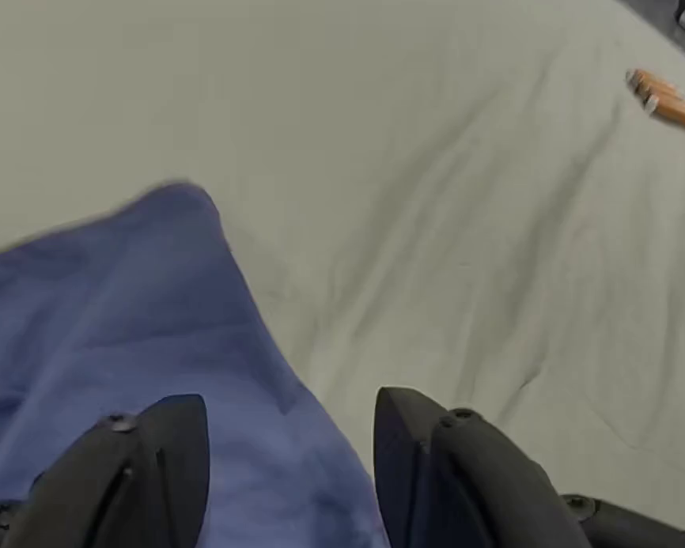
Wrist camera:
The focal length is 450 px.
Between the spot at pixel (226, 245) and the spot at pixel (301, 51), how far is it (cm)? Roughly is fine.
23 centimeters
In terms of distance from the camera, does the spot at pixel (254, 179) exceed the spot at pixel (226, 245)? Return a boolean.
true
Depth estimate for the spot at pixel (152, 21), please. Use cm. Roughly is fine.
37 centimeters
